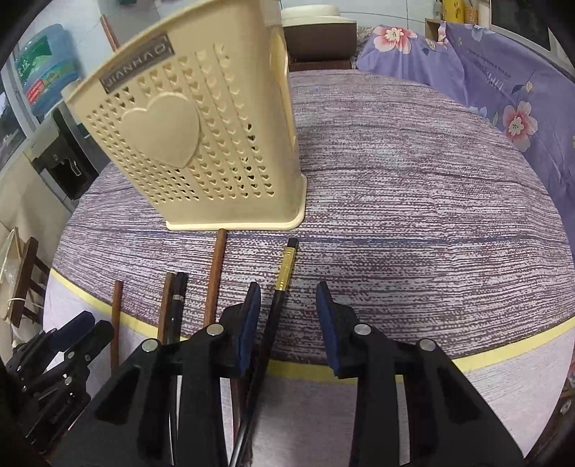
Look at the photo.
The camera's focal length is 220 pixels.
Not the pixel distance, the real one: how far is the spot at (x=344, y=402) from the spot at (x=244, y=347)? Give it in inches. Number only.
2.9
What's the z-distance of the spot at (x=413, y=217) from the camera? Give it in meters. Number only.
0.154
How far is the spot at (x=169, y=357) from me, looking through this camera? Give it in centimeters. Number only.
6.6
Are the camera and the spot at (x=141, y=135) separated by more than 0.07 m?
Yes
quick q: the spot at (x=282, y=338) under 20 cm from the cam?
Yes
